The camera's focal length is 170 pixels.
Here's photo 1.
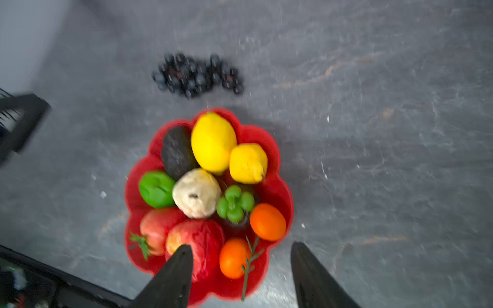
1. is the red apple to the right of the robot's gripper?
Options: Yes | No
No
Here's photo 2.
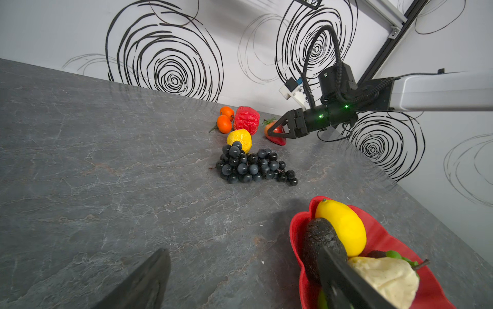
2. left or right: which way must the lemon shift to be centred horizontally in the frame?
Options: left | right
left
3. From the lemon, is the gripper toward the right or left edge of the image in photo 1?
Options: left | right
right
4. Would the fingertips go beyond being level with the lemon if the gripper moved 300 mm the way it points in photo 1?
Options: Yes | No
Yes
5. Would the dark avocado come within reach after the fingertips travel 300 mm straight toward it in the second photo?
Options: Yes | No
Yes
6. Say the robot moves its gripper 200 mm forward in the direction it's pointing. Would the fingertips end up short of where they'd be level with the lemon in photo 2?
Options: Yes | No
No
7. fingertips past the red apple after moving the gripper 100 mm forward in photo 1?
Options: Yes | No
Yes
